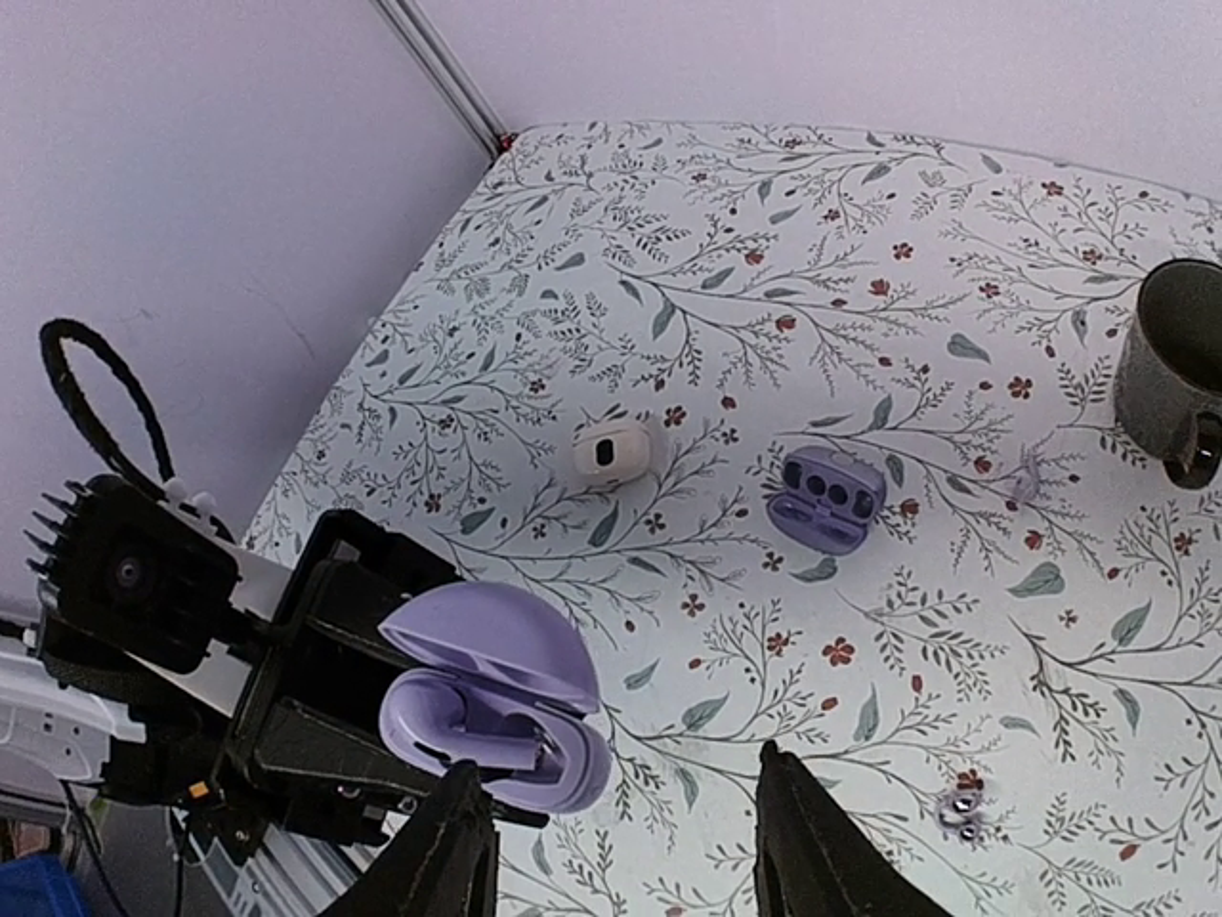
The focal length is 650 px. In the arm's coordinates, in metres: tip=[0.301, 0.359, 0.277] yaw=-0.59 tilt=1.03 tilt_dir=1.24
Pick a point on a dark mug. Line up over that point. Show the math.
Dark mug: pixel (1169, 373)
Going straight down, the gripper lands at: (824, 785)
Offset right in the picture ≈ 0.217 m
Offset up in the picture ≈ 0.148 m
Picture right, in the arm's axes = (cos(yaw), sin(yaw)) = (cos(-0.59), sin(-0.59)) = (0.831, -0.556)
Picture up, in the arm's axes = (-sin(yaw), cos(yaw)) = (0.556, 0.831)
Move = offset right × picture right + offset up × picture up = 0.217 × (0.831, -0.556) + 0.148 × (0.556, 0.831) = (0.263, 0.002) m
Target = tip + move = (0.301, 0.359) + (0.263, 0.002) = (0.564, 0.361) m
Length of the move = √(0.263² + 0.002²) = 0.263 m
Already lined up (within 0.02 m)? 0.263 ≥ 0.02, so no
